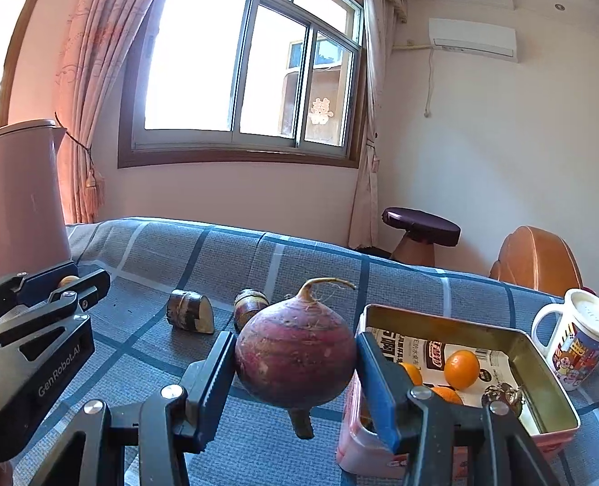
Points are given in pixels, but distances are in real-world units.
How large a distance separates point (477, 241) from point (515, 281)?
1.043 metres

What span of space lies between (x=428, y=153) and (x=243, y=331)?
2479 millimetres

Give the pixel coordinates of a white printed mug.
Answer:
(581, 339)

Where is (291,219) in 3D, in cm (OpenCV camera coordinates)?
(-5.4, -15.3, 182.6)

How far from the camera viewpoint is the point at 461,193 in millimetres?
2043

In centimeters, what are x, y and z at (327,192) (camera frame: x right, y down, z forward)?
(21.1, -37.5, 205.4)

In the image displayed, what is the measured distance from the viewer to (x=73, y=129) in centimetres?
65.1

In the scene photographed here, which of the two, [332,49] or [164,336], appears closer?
[164,336]

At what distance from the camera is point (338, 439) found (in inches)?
6.24

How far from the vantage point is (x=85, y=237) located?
0.368 meters

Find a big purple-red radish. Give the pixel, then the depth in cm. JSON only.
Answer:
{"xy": [297, 354], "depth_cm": 9.1}

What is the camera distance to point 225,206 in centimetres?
140.4

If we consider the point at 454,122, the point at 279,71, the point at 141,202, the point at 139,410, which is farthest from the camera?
the point at 454,122

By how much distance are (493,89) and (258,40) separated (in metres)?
1.858

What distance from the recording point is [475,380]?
0.213 metres

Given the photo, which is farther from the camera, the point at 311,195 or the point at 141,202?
the point at 311,195

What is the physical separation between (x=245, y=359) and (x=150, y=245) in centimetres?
30.6

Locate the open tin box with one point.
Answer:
[555, 388]

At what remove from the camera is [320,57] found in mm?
1710

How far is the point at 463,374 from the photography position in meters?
0.196
